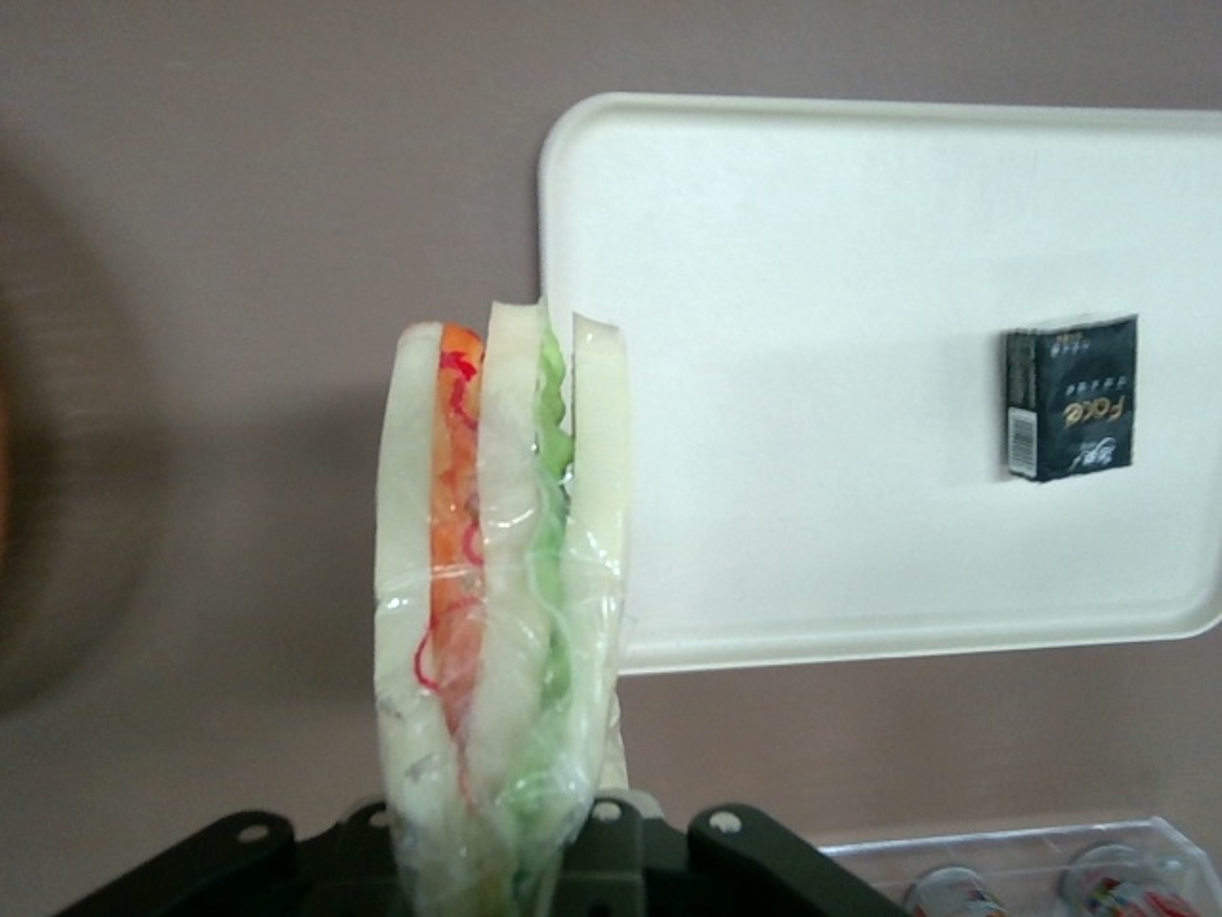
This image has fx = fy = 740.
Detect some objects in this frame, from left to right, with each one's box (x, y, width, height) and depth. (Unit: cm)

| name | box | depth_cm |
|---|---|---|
| white tray | [540, 94, 682, 578] | 34.5 |
| clear plastic container | [821, 818, 401, 99] | 43.7 |
| small black box | [1006, 317, 130, 164] | 34.7 |

